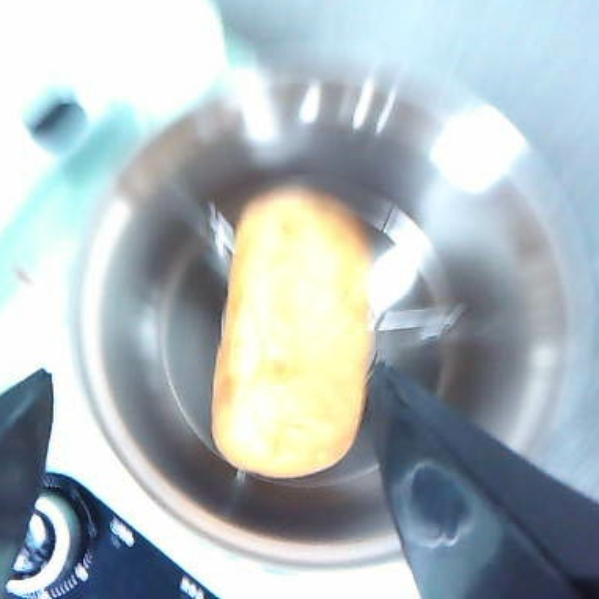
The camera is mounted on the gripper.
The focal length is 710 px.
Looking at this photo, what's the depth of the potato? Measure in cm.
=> 21.2 cm
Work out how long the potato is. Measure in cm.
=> 9.3 cm
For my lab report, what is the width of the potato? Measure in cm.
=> 4.6 cm
